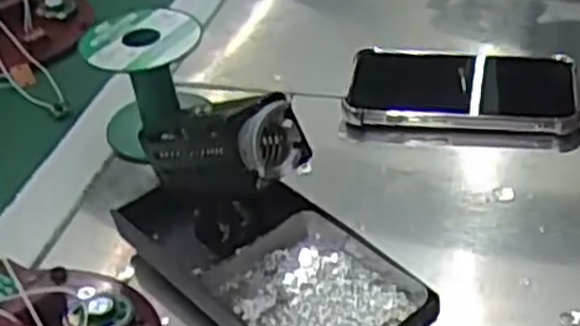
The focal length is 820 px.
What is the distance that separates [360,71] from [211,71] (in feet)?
0.349

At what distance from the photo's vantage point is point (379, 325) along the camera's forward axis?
38.1 cm

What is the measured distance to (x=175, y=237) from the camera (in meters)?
0.453

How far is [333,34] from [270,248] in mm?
681

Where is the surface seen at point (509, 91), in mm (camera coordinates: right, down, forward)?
(158, -52, 578)

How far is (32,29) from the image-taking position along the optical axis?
64.3cm

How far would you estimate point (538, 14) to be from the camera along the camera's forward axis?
97.7cm

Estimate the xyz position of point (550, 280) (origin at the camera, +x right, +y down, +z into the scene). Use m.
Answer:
(0.132, 0.060, 0.401)

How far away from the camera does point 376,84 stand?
57.8 centimetres

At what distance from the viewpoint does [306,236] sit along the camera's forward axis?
437 millimetres

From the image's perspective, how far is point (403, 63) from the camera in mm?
571

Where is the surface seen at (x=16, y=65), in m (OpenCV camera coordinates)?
(-0.187, -0.068, 0.614)

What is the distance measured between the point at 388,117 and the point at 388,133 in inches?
0.48

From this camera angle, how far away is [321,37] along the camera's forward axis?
107.4 centimetres

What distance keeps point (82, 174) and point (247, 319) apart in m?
0.315

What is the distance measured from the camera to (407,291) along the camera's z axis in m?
0.391
